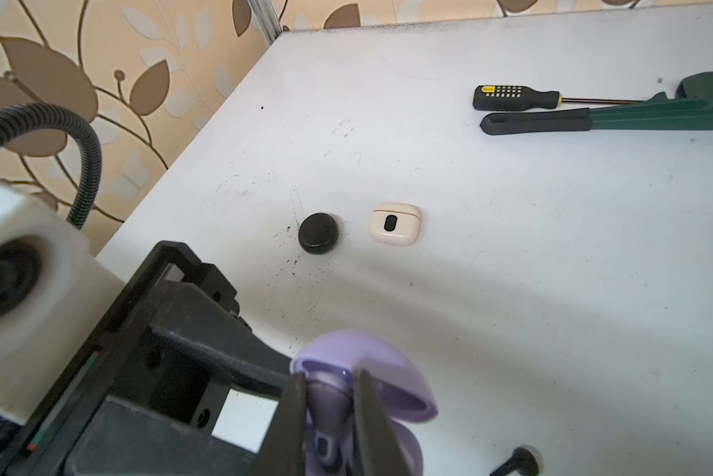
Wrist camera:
- fingertip approach offset of the screwdriver at pixel (515, 97): 32.8 cm.
- jaw tip to the lavender earbud at pixel (327, 405) distance: 0.4 cm.
- Up/down (gripper camera) from the gripper's centerline to the screwdriver at pixel (515, 97): Up.
- range to the black earbud at pixel (518, 464) from gripper tips: 21.4 cm.
- Vertical end effector aim correction toward the pipe wrench at pixel (647, 113) (wrist cam): Up.
- L/R of the lid at pixel (383, 376) w.r.t. gripper: Right.
- TCP lateral offset to the cream case at pixel (395, 223): 7.5 cm to the right.
- the cream case at pixel (395, 223) along-axis offset from the jaw tips: 23.1 cm.
